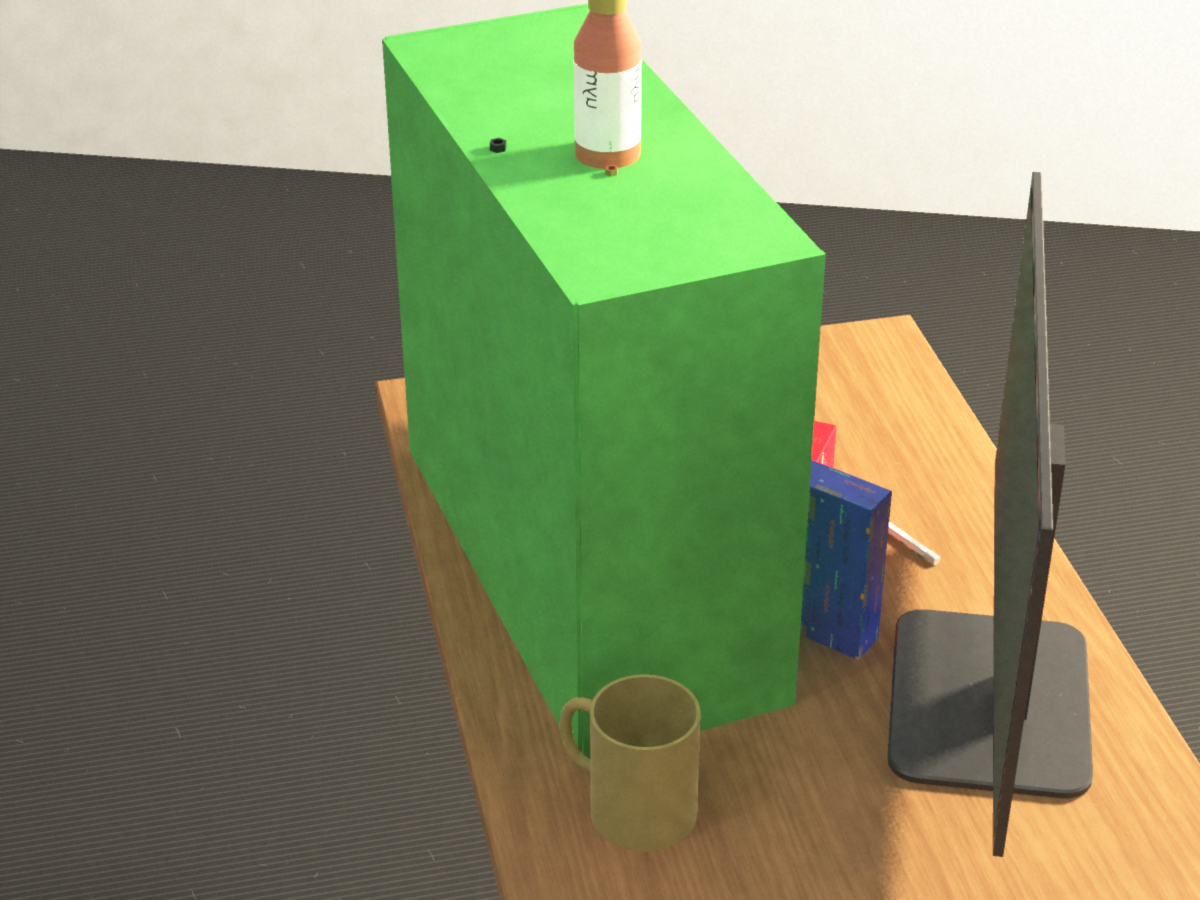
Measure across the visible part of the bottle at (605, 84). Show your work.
Actual size ≈ 5.2 cm
Edges: (574, 84), (640, 84)
Size in pixels = 640 − 574 = 66 px
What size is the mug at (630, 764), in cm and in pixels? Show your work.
Actual size ≈ 13.8 cm
Edges: (630, 676), (630, 849)
Size in pixels = 849 − 676 = 173 px
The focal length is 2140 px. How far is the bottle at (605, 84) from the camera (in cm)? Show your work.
Distance = focal length × actual size / size in pixels = 2140 × 5.2 / 66 = 168.6 cm
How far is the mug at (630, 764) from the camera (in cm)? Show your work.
Distance = focal length × actual size / size in pixels = 2140 × 13.8 / 173 = 170.7 cm
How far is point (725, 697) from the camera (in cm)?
182.4
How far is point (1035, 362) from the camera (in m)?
1.61
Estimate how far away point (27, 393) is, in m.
3.85
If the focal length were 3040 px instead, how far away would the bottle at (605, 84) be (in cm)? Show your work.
Distance = focal length × actual size / size in pixels = 3040 × 5.2 / 66 = 239.5 cm
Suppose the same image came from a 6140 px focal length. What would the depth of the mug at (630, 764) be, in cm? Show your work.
Distance = focal length × actual size / size in pixels = 6140 × 13.8 / 173 = 489.8 cm
